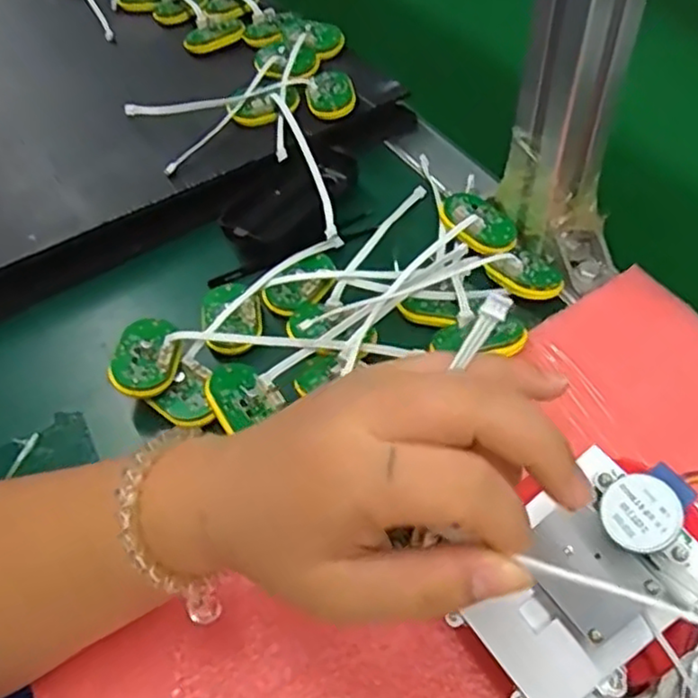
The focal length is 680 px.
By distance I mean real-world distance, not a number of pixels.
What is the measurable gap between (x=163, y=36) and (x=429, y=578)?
0.571 meters

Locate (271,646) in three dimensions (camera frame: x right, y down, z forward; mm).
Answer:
(-34, 131, 298)

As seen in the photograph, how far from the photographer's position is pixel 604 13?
1.078ft

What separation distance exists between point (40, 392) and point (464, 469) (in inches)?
12.80

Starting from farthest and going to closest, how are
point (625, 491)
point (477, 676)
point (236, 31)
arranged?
point (236, 31), point (477, 676), point (625, 491)

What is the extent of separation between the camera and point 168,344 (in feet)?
1.261

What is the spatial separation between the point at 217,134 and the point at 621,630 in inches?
16.33

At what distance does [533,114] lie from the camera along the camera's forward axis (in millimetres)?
384

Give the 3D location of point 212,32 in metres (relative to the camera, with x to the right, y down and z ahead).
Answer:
(-0.117, -0.273, 0.584)

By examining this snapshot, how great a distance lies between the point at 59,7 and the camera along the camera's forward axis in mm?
665

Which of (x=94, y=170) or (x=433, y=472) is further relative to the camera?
(x=94, y=170)

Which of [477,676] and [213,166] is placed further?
[213,166]

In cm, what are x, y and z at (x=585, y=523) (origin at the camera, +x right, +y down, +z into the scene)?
(8.2, 6.0, 23.4)

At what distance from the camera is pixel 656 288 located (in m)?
0.408

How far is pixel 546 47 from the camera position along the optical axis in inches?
13.88

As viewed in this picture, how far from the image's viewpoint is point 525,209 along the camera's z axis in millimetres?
426

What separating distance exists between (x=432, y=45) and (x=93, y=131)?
194.0 cm

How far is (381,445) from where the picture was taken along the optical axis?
0.586 feet

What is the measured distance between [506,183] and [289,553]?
31.2cm

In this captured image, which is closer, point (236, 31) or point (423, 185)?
point (423, 185)

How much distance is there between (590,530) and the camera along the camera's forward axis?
0.763 feet

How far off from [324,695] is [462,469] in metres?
0.166

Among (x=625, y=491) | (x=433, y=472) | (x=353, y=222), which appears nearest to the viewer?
(x=433, y=472)
